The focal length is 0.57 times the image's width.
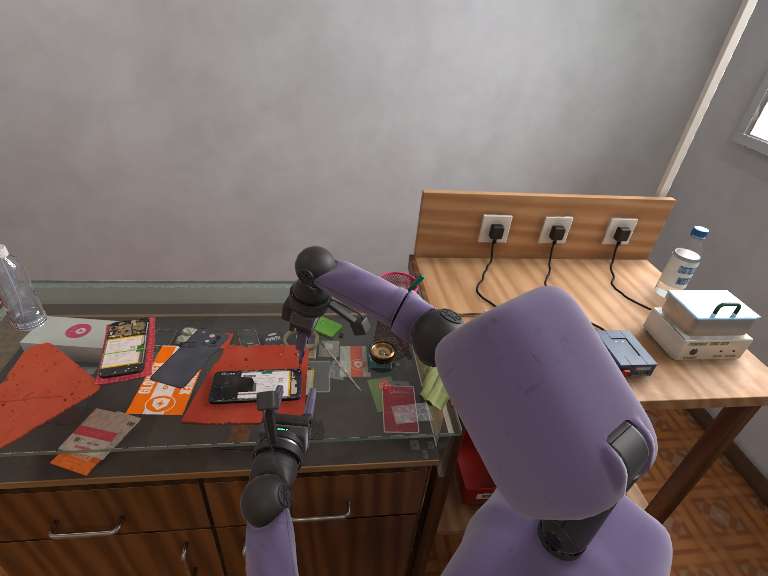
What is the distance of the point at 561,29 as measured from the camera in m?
1.80

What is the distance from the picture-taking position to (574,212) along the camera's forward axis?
125.7 cm

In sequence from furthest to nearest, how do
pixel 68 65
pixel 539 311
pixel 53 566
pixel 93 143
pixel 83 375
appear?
pixel 93 143
pixel 68 65
pixel 53 566
pixel 83 375
pixel 539 311

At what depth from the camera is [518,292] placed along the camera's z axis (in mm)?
1180

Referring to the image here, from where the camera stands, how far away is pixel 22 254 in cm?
210.0

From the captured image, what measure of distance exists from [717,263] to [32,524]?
8.162 ft

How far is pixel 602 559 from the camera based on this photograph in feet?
1.18

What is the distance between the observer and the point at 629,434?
0.970 ft

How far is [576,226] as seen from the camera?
1.28 m

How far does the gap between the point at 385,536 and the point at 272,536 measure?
1.966 feet

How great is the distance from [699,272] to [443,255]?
4.934 feet

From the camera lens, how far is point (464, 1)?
170.9 cm

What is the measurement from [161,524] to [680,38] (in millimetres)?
2479

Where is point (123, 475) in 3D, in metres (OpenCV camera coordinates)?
(-0.458, 0.330, 0.786)

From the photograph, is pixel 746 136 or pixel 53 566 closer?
pixel 53 566

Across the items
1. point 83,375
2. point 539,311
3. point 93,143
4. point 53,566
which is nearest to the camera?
point 539,311

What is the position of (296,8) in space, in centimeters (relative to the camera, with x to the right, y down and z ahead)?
(-32.6, -104.0, 166.2)

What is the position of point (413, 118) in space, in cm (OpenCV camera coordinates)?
(12.8, -73.6, 194.0)

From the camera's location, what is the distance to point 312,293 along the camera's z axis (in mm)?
697

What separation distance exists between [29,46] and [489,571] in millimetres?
2191

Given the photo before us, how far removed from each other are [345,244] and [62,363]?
1.52 meters

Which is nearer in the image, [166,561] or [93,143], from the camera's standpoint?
[166,561]

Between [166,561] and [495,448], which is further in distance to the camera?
[166,561]
